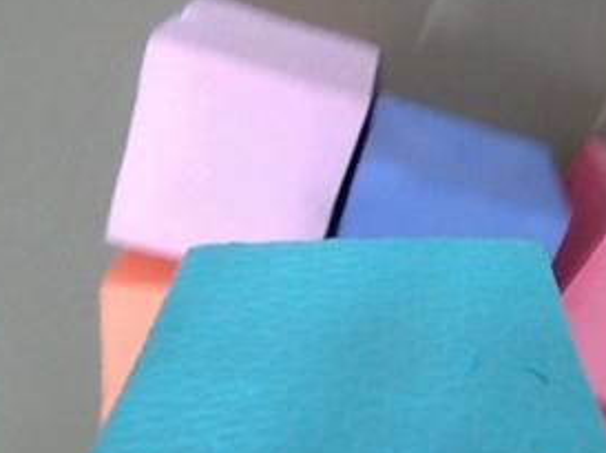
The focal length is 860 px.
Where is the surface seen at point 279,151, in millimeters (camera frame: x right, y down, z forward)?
(-6, -20, 233)

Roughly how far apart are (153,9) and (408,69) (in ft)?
0.276

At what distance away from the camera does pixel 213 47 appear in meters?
0.230

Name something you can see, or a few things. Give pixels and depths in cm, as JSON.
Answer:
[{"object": "light blue block", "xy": [352, 443], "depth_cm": 9.7}]

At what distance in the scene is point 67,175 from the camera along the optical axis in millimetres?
314

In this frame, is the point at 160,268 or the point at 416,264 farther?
the point at 160,268

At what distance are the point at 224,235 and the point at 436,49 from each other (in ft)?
0.311

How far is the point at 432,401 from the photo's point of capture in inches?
4.03

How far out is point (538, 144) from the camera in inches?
11.28

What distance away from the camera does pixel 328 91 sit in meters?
0.226

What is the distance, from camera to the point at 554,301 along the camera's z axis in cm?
12.2

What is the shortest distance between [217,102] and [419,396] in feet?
0.464

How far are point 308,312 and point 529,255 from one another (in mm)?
38

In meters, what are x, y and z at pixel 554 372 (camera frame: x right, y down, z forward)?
(0.032, 0.019, 0.106)

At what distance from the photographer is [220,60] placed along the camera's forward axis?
225 mm

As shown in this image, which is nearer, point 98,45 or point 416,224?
point 416,224

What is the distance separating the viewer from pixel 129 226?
249 millimetres

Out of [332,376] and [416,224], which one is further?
[416,224]
